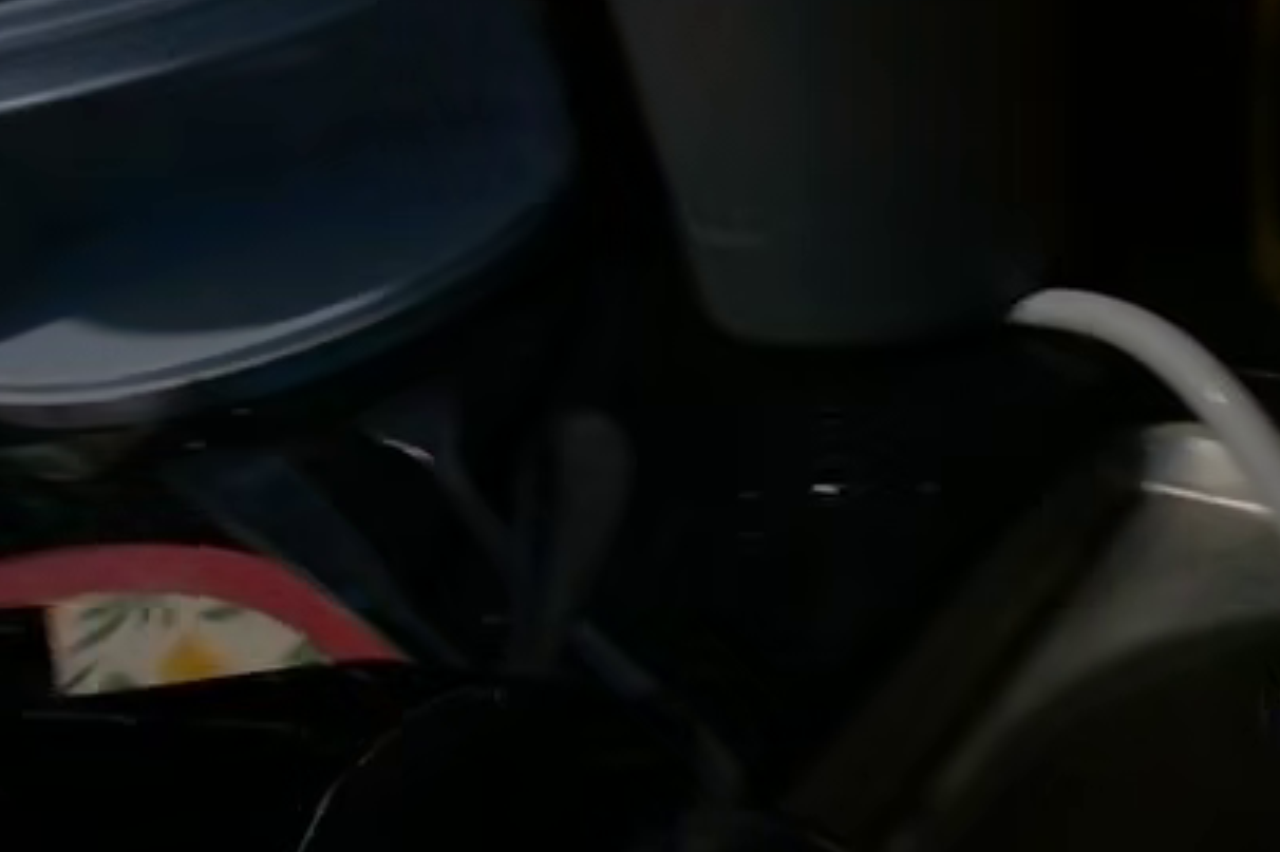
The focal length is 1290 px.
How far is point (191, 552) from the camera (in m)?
0.278
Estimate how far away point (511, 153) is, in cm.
46.1
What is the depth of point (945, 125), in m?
0.311
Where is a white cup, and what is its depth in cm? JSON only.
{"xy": [828, 64], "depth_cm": 30.4}
